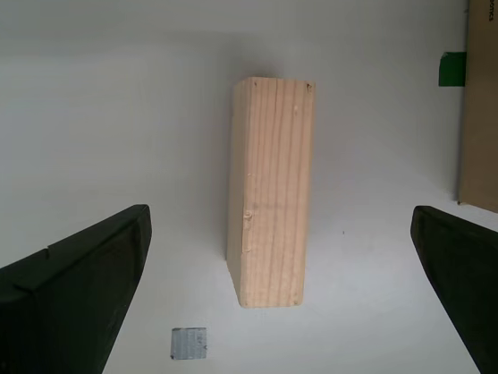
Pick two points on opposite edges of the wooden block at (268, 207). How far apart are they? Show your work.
Physical size ~ 12.2 cm
Edge pixels: (263, 306), (275, 79)
Size in the image = sqrt((275 - 263)**2 + (306 - 79)**2) = 227 px
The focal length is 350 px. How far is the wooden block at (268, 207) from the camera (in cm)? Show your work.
Distance = focal length * physical size / size in the image = 350 * 12.2 / 227 = 18.8 cm
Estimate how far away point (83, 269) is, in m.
0.071
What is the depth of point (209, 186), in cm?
24.4
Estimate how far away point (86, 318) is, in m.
0.072
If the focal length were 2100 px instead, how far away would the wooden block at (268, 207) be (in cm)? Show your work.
Distance = focal length * physical size / size in the image = 2100 * 12.2 / 227 = 112.9 cm
